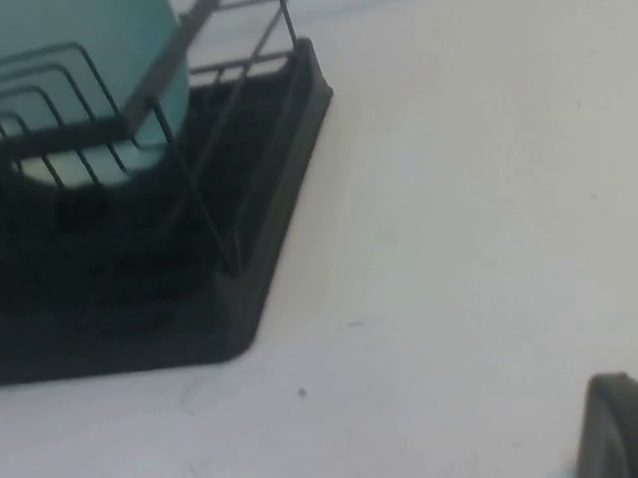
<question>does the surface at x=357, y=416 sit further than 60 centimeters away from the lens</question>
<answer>no</answer>
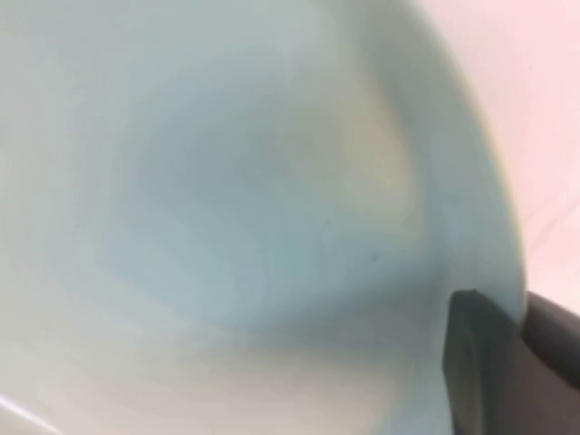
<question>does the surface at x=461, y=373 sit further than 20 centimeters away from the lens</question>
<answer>no</answer>
